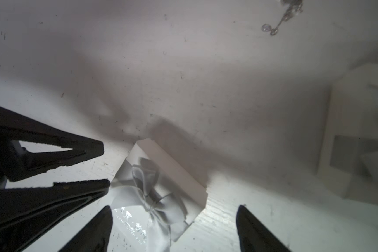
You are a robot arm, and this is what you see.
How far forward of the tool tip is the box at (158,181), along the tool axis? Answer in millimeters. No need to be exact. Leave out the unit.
26
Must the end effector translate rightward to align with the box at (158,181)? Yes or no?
no
